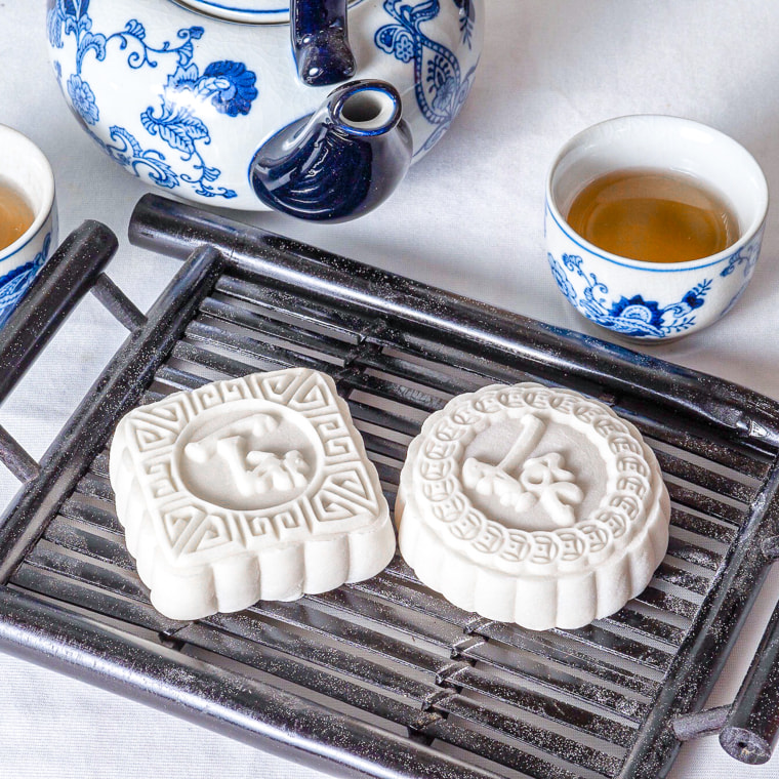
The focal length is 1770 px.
Query: How far is the white snow skin mooncake seen at [247, 493] to the teapot spout seen at [336, 155]? Tell me briefly.
Result: Just about 0.101 m.
Query: How far is the teacup with amber tea seen at [654, 224] to the point at [439, 452]? Tell me briefly.
Result: Just about 0.115 m.
Query: How far is the round mooncake seen at [533, 506] to the point at [458, 528]? Tell me briefly.
Result: Just about 0.020 m.
